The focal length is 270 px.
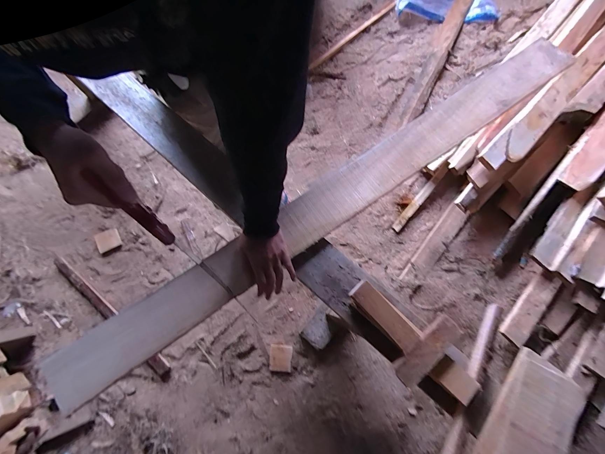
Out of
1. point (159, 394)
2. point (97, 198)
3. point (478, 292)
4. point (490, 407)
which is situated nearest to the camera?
point (97, 198)

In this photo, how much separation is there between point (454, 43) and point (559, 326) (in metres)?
1.691

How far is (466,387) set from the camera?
47.2cm

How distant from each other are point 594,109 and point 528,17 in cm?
96.2

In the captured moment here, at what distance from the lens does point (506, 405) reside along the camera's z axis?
0.494m

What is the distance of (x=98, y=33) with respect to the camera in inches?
9.60

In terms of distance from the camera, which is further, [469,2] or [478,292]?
[469,2]

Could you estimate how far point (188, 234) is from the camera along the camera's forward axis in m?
1.326

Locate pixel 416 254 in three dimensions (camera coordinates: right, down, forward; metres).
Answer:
(0.561, 0.138, 1.315)

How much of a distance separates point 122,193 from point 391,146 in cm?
57.1

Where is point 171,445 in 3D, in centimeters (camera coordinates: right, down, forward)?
(-53.4, 89.0, 108.9)

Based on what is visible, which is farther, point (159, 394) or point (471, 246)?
point (471, 246)

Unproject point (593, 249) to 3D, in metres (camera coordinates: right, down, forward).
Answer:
(1.230, 0.098, 1.129)

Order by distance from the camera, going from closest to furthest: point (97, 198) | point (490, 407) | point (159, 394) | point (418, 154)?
1. point (97, 198)
2. point (490, 407)
3. point (418, 154)
4. point (159, 394)

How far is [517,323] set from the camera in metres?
1.149

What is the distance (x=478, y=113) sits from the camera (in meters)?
0.692

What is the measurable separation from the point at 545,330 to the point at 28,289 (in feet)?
7.737

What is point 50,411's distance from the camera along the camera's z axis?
3.445 feet

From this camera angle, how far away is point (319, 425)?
3.671 ft

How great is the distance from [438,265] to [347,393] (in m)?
0.722

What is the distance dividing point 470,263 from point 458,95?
35.48 inches

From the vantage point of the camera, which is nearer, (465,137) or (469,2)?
(465,137)

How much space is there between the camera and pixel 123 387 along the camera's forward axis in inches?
45.84
